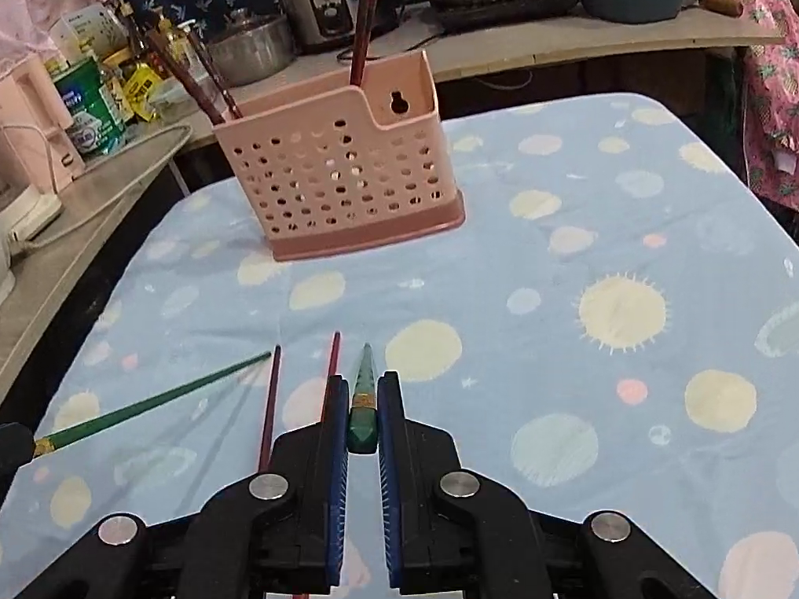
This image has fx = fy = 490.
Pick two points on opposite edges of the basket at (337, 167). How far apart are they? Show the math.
True size ≈ 16.1 cm
Edges: (316, 76), (359, 249)
Size in pixels = √((359 − 316)² + (249 − 76)²) = 178 px
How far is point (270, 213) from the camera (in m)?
0.436
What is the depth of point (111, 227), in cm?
55.3
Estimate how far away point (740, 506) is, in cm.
16.9
